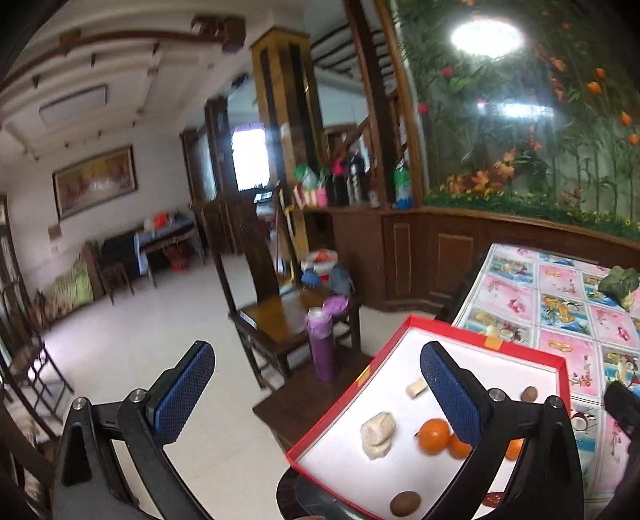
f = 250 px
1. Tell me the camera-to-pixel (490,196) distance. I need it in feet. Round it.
4
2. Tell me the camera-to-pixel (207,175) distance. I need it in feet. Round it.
13
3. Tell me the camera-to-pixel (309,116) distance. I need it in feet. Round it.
6
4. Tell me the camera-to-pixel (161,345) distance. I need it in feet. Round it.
5
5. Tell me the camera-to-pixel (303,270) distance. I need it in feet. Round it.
6
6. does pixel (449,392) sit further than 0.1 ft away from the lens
Yep.
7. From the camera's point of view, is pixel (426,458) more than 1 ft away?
Nope.
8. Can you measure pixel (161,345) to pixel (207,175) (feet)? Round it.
11
